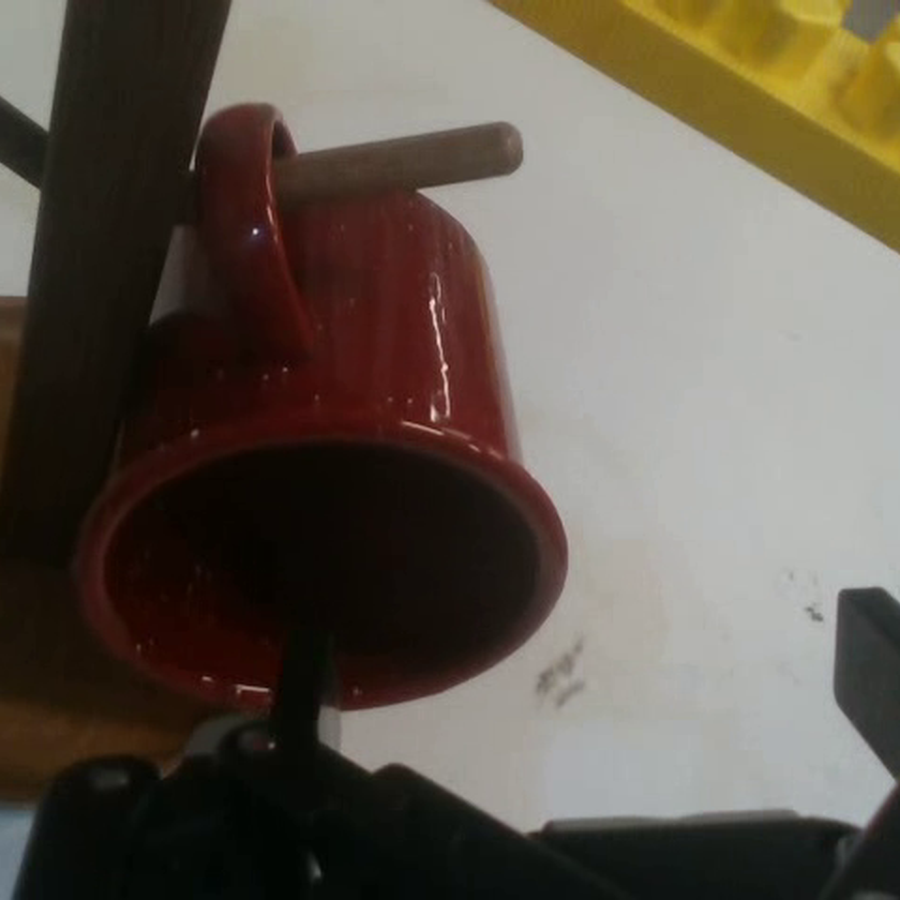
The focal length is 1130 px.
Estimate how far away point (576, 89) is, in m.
0.530
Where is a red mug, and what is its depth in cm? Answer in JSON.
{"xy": [321, 477], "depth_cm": 29.9}
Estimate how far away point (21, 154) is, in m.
0.202
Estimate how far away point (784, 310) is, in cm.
48.2
